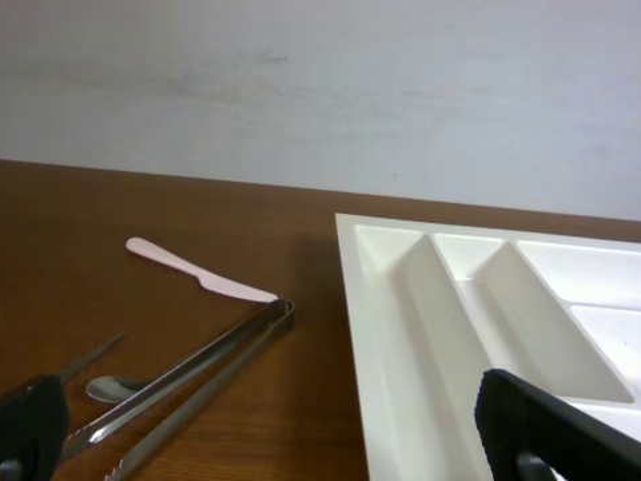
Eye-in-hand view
To line up with the metal utensil handle at pixel (159, 434), the gripper must shift left.
Aligning the fingers with the metal utensil handle at pixel (159, 434), as seen in the wrist camera, takes a vertical move of 151 millimetres down.
The camera is separated from the metal utensil handle at pixel (159, 434) by 265 millimetres.
